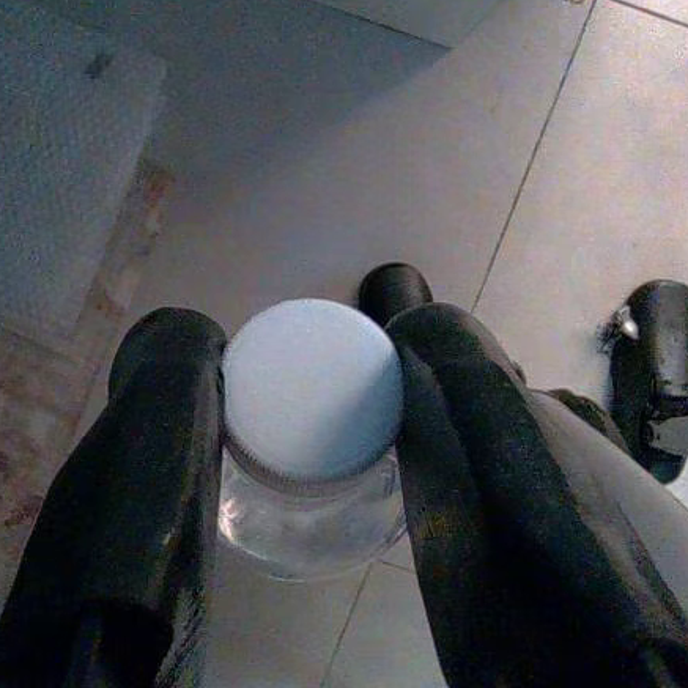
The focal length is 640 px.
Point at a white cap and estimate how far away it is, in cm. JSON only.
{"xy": [314, 388], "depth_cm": 8.8}
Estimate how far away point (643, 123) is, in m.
0.589
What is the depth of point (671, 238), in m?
0.599
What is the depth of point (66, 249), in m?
0.614
